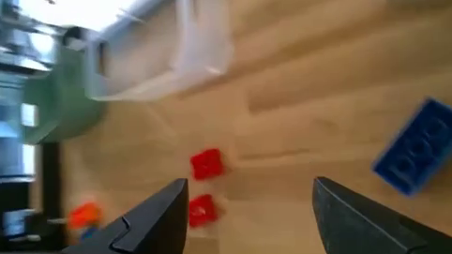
in-plane offset from the gripper's centerline to the red block seen at (202, 206): Left: 1.5 inches, down: 5.6 inches
the red block seen at (202, 206) depth from viewpoint: 13.8 inches
